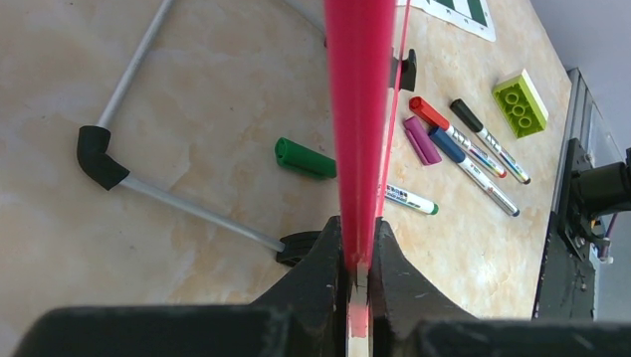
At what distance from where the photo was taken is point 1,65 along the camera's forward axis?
16.9 centimetres

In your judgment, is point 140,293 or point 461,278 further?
point 461,278

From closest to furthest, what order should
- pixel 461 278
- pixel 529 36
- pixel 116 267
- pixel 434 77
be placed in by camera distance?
pixel 116 267 < pixel 461 278 < pixel 434 77 < pixel 529 36

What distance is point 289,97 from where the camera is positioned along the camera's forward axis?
0.26m

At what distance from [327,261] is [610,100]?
849mm

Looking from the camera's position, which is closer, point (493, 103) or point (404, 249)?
point (404, 249)

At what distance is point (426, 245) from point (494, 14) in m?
0.37

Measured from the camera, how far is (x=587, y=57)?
0.71m

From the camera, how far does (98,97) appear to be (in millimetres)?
188

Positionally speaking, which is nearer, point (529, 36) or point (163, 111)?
point (163, 111)

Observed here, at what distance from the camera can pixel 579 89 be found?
0.70 metres

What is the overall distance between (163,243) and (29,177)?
0.05m

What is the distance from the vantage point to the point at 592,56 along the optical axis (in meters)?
0.71

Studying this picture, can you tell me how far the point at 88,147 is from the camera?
6.88 inches

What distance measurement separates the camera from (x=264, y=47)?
255mm

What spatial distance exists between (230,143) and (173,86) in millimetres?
38

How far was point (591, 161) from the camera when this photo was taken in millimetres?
630

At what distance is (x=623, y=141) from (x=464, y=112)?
0.60m

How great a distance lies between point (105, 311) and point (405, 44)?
0.36 metres

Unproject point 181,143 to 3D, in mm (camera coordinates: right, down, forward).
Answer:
(-62, -16, 207)

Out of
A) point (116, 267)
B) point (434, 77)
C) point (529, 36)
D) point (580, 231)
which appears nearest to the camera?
point (116, 267)

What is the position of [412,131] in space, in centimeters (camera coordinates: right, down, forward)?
(7.5, -3.6, 32.5)

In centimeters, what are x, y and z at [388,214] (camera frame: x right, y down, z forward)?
(5.0, 2.4, 29.0)
